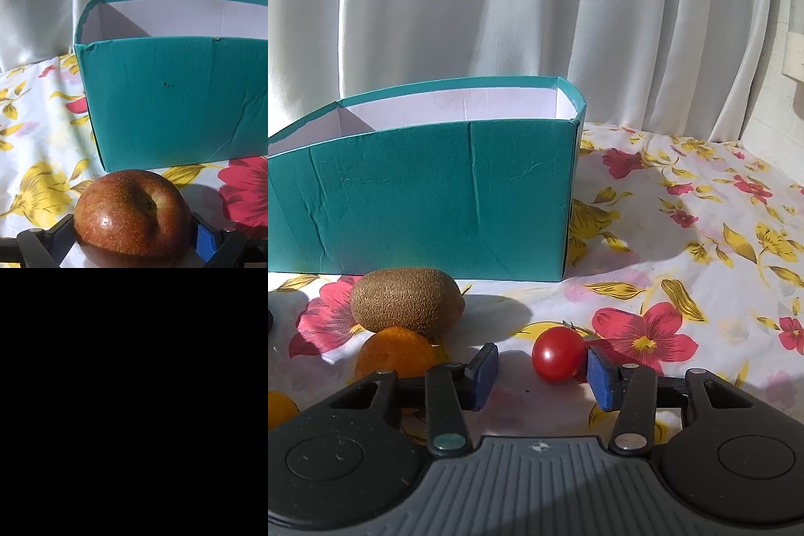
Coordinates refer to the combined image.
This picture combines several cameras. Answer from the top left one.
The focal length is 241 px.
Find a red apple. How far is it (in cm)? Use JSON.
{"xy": [129, 221], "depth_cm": 10.4}
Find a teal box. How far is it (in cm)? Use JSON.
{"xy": [194, 102], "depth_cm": 14.4}
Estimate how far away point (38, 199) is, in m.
0.181
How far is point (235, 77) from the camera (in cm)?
13.0
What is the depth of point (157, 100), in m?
0.142
